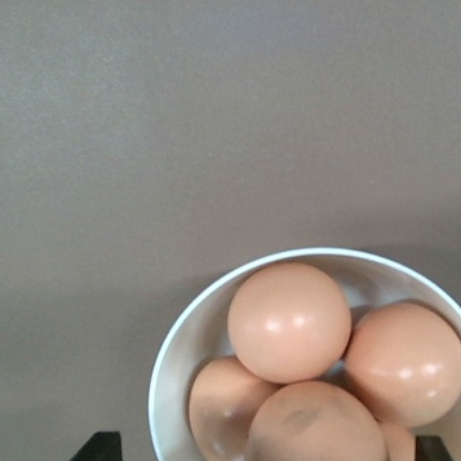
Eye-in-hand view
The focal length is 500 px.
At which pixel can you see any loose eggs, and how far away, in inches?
column 310, row 397, 5.9 in
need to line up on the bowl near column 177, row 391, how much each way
1.4 in to the left and 0.4 in up to line up with the bowl near column 177, row 391.
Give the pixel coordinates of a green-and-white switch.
There isn't a green-and-white switch in this view.
